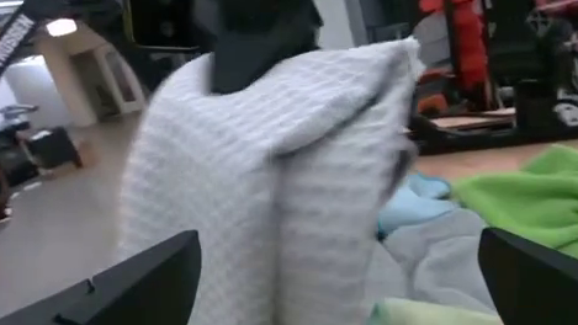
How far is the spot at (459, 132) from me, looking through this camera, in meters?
about 0.617 meters
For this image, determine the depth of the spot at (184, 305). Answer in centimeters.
about 9.4 centimeters
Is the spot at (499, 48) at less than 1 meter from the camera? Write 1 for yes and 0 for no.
1
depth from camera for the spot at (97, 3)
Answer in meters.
about 0.559 meters
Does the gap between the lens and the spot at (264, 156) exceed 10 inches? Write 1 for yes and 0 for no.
0
